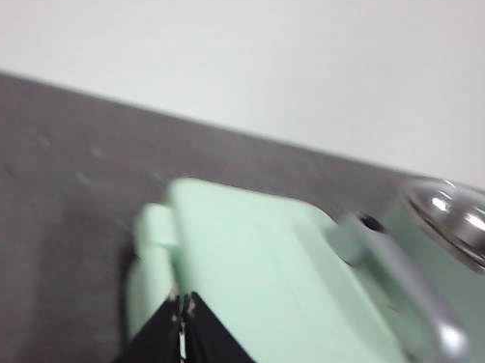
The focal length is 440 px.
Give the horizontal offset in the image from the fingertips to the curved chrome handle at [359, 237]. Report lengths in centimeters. right by 13 cm
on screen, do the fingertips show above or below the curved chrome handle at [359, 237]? below
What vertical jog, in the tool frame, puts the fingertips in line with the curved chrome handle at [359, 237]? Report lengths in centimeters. down by 7 cm
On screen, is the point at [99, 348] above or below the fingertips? below
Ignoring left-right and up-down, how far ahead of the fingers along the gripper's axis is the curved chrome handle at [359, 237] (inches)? ~8 in
